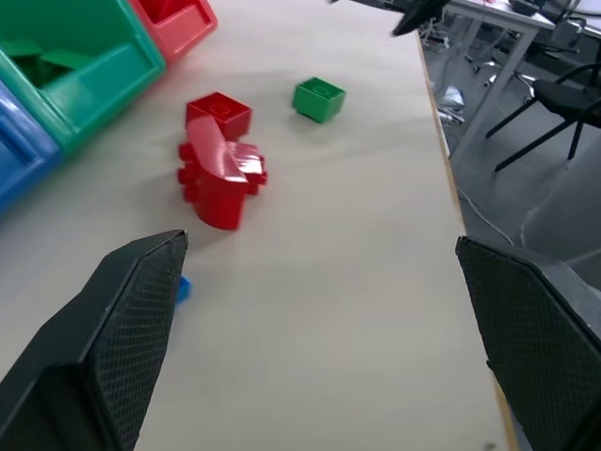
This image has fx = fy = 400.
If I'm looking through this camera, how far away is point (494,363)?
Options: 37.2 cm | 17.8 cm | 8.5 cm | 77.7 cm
8.5 cm

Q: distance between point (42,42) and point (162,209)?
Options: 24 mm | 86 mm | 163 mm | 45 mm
163 mm

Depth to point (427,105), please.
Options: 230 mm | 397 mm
397 mm

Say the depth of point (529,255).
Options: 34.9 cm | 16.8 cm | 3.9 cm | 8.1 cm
8.1 cm

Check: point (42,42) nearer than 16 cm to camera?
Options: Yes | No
No

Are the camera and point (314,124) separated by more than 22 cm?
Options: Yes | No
Yes

